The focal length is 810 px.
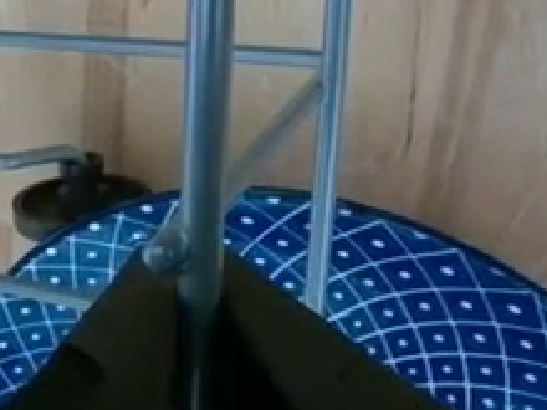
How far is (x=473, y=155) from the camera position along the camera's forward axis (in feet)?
0.80

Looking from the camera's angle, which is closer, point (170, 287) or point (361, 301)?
point (170, 287)

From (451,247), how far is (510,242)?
0.03 meters

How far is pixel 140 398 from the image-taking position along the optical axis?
66mm

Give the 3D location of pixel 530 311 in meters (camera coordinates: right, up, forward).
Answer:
(0.062, -0.026, 0.225)

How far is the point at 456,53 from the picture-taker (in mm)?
234

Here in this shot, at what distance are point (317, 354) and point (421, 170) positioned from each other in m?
0.17

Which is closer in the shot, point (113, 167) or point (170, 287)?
point (170, 287)

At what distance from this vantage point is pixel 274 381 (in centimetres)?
7.2

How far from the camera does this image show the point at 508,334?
0.748 feet

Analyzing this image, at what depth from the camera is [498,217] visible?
0.25 meters

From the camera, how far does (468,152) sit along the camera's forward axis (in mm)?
243

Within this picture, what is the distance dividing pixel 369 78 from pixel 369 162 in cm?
2.5

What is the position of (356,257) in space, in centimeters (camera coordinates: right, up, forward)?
(2.1, -1.4, 23.2)

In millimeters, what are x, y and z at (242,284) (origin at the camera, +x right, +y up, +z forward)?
(-4, -9, 95)

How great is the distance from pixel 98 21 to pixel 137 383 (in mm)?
204

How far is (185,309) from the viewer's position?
0.09 m

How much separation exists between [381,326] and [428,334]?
0.01 meters

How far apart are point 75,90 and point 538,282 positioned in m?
0.15

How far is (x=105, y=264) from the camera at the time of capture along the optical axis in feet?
0.80
